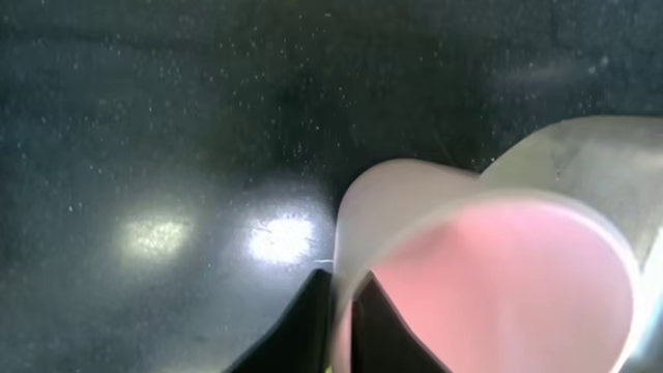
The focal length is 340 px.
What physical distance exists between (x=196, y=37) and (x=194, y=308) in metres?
0.12

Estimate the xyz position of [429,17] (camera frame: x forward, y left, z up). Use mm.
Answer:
(150, -47, 77)

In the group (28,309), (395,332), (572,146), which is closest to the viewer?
(395,332)

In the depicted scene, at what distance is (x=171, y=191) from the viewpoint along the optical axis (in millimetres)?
146

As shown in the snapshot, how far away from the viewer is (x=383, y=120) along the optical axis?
15.7cm

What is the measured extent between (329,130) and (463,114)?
0.07 metres

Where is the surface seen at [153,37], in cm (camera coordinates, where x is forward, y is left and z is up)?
(13.1, 6.7, 5.9)

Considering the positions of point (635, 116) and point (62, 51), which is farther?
point (635, 116)

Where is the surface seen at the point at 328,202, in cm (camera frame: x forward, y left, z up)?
(16.0, -0.2, -0.7)

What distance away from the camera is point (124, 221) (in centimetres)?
14.5

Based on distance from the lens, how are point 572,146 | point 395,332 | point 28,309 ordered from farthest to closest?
point 572,146, point 28,309, point 395,332

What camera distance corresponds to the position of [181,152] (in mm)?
143

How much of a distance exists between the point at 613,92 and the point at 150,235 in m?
0.24

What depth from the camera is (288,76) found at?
0.472 ft

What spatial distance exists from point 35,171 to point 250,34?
0.337ft

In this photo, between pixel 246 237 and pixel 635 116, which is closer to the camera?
pixel 246 237

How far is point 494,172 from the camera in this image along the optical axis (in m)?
0.17

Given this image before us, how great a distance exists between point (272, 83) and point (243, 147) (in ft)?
0.10

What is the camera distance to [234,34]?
136 mm

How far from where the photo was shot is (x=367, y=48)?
147 mm

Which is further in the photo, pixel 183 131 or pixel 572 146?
pixel 572 146

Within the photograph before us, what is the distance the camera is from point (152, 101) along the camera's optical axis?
0.14m
